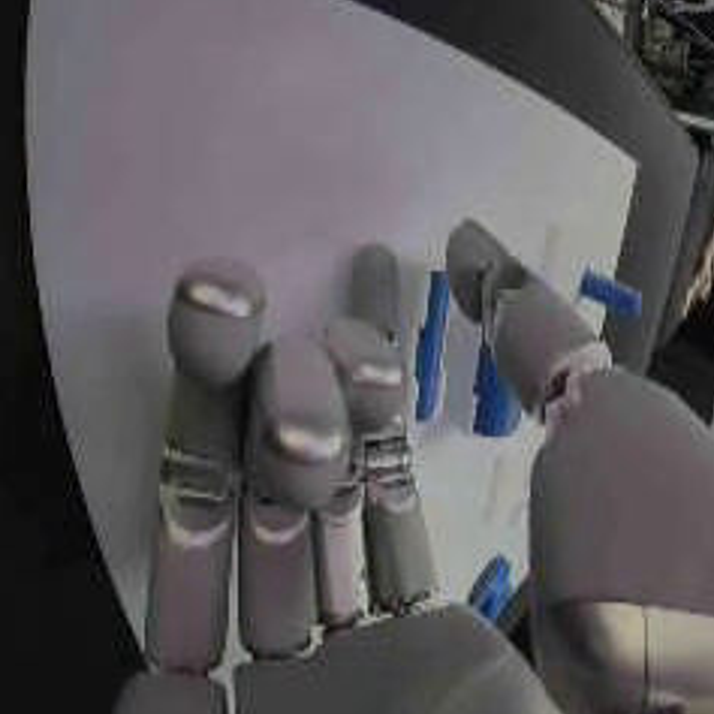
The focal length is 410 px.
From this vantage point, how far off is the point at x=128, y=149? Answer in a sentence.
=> The point at x=128, y=149 sits about 9 cm away.
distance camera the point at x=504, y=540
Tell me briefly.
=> Maybe 32 cm.
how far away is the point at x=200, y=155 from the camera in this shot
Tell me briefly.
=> 10 cm.
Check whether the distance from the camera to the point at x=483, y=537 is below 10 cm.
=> no
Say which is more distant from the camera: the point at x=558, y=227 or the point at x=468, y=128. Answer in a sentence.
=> That would be the point at x=558, y=227.
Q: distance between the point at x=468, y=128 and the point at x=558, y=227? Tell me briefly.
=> Roughly 10 cm in a straight line.
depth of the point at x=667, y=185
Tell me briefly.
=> 38 cm, roughly.
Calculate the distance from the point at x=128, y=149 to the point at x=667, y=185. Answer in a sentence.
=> They're about 54 cm apart.
